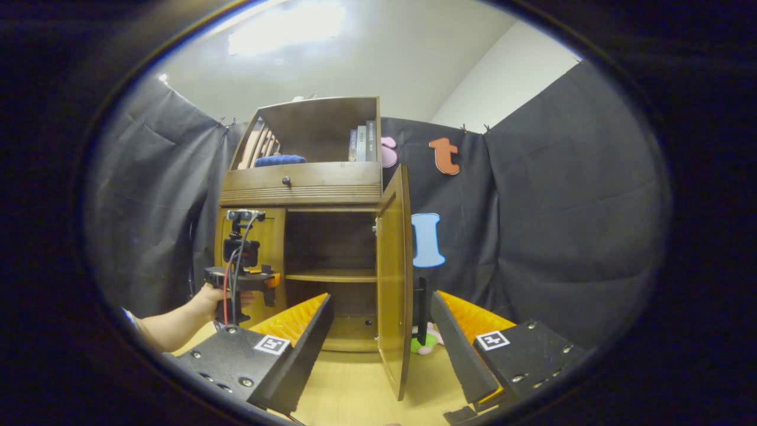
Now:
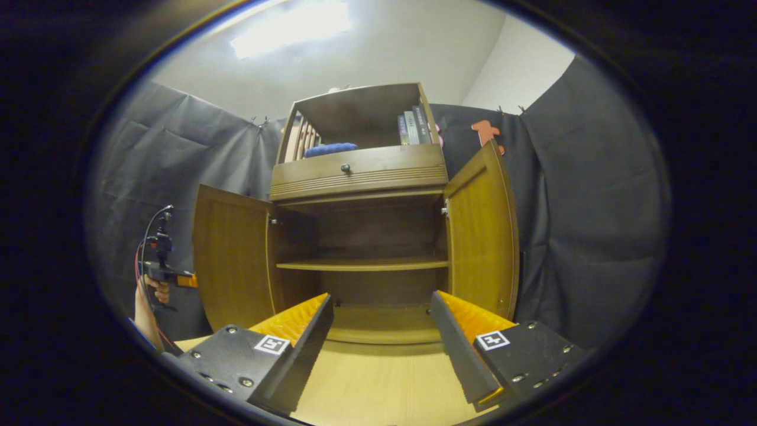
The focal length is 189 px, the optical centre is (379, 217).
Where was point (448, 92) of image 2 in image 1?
[418, 107]
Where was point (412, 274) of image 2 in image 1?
[353, 285]
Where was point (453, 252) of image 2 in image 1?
[379, 270]
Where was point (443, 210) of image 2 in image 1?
[374, 228]
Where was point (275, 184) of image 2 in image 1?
[224, 190]
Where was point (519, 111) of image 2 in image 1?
[483, 130]
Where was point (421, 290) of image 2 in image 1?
[366, 302]
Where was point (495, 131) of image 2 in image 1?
[453, 149]
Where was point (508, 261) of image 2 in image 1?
[405, 287]
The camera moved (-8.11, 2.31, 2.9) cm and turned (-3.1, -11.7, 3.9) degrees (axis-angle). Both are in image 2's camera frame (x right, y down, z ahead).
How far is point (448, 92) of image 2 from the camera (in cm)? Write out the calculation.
Match in image 1: (418, 107)
Lens distortion: too large to triangulate
Depth ≈ 197.9 cm
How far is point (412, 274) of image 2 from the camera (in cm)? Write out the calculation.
Match in image 1: (353, 285)
Lens distortion: too large to triangulate
Depth ≈ 85.7 cm
